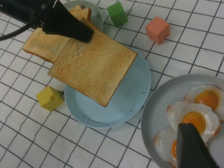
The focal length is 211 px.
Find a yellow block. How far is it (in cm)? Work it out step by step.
Position in the image: (49, 97)
Opposite edges: (40, 105), (59, 91)
Apparent size = √((59 − 40)² + (105 − 91)²) = 24 px
True size ≈ 5.1 cm
Depth = focal length × true size ÷ apparent size = 211 × 5.1 ÷ 24 = 44.8 cm
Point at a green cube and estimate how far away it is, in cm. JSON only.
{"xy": [117, 14], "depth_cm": 48.4}
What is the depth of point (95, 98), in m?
0.363
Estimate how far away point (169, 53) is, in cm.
44.5
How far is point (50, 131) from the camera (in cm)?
45.0
